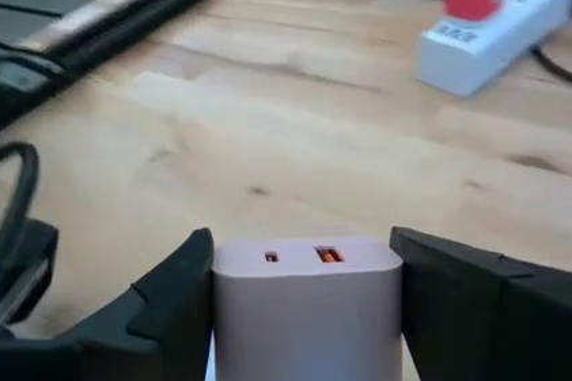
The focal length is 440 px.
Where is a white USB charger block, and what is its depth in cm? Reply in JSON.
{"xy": [309, 306], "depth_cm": 8.3}
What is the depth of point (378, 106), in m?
0.341
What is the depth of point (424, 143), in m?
0.302
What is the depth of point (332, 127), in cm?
33.3
